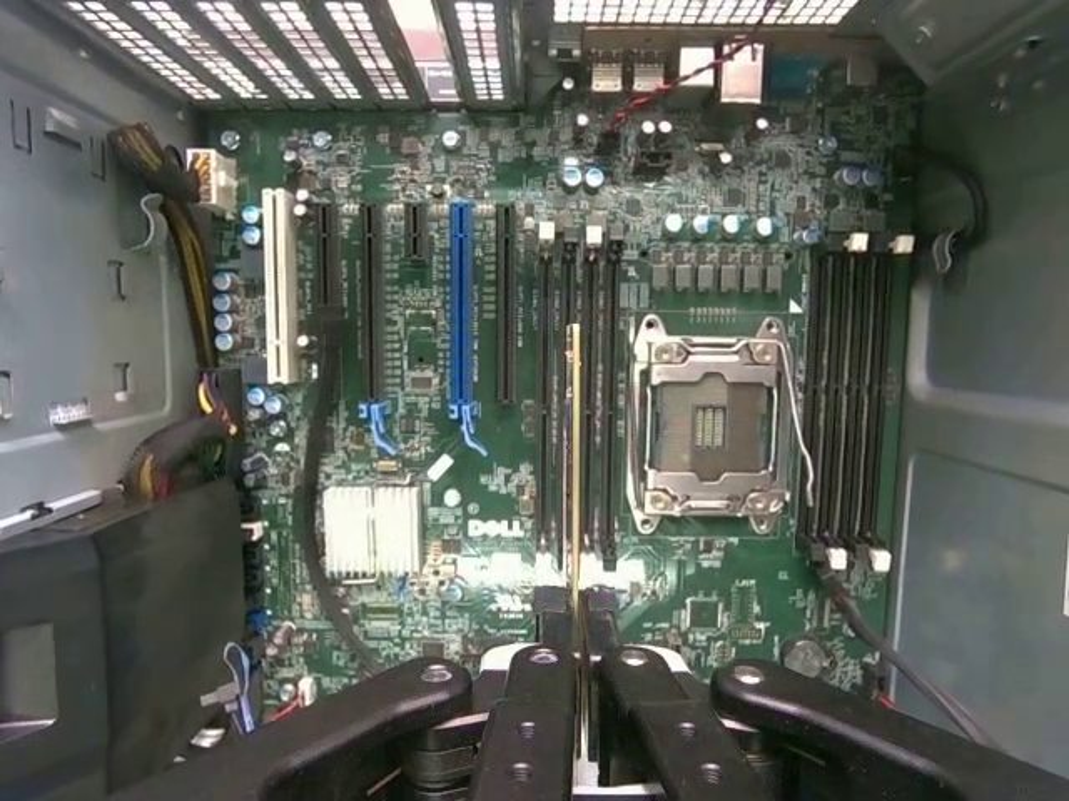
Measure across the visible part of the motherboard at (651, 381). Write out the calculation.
Real size: about 30.3 cm
Edge pixels: (248, 393), (899, 374)
Size in the image = sqrt((899 - 248)^2 + (393 - 374)^2) = 651 px
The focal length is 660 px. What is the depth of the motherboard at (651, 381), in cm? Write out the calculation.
Depth = focal length * real size / size in the image = 660 * 30.3 / 651 = 30.7 cm
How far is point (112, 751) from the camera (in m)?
0.206
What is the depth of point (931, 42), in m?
0.228
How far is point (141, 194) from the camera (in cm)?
26.0
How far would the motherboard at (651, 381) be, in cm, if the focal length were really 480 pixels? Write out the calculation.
Depth = focal length * real size / size in the image = 480 * 30.3 / 651 = 22.3 cm
